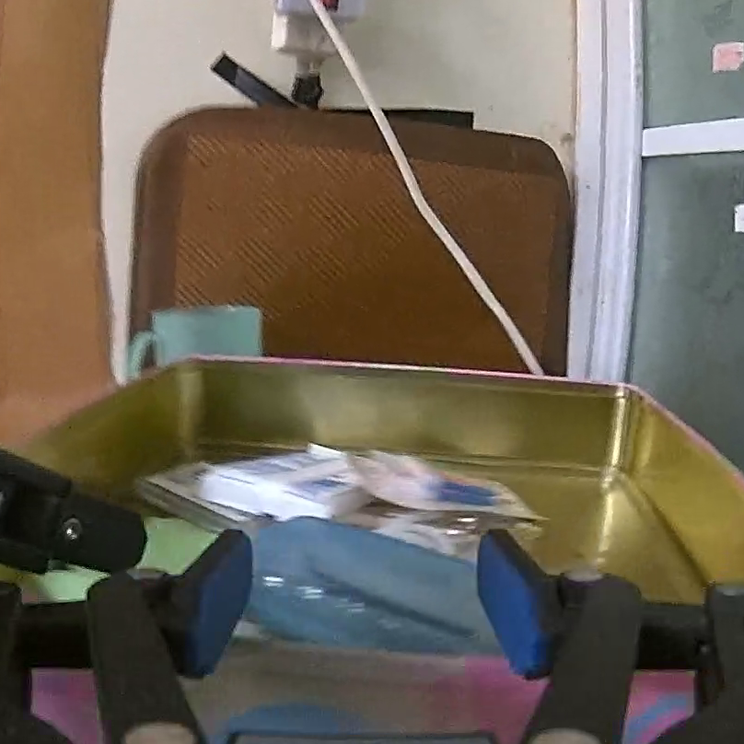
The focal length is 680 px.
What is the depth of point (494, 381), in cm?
38.7
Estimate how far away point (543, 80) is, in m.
0.492
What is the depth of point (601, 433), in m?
0.381
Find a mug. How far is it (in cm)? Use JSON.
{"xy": [180, 334], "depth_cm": 42.3}
